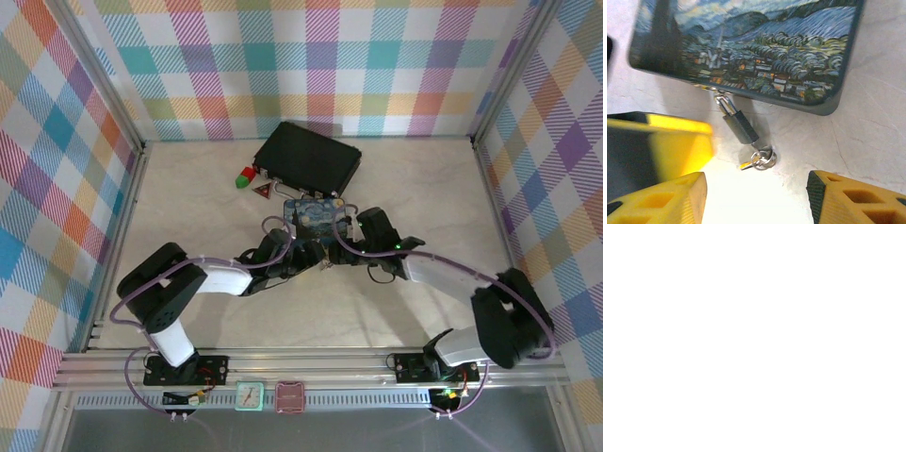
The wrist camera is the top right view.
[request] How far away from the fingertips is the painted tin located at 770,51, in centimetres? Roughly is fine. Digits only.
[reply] 7
